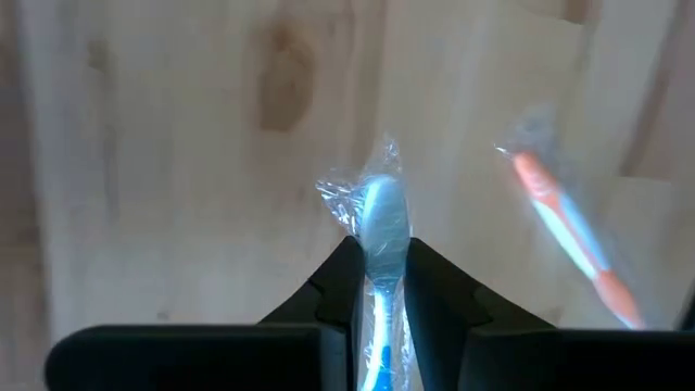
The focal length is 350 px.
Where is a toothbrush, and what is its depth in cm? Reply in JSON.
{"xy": [554, 204], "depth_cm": 15.1}
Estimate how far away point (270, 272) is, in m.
0.124
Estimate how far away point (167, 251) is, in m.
0.111
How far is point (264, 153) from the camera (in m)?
0.111
